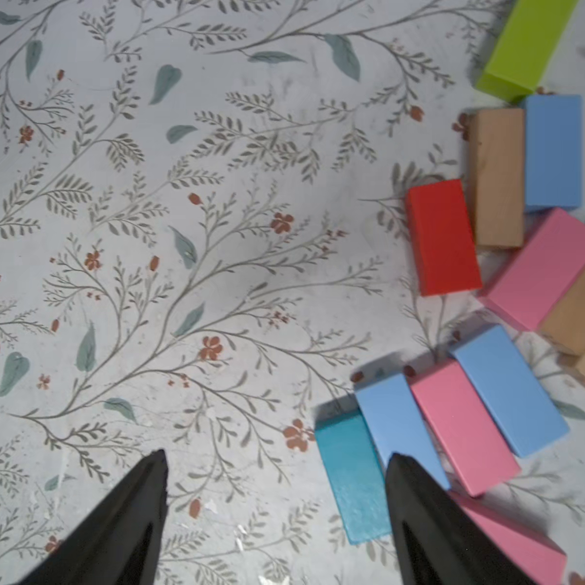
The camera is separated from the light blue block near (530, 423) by 17.2 centimeters.
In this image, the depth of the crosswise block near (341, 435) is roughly 18.7 centimeters.
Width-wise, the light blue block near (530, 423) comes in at 2.9 centimeters.
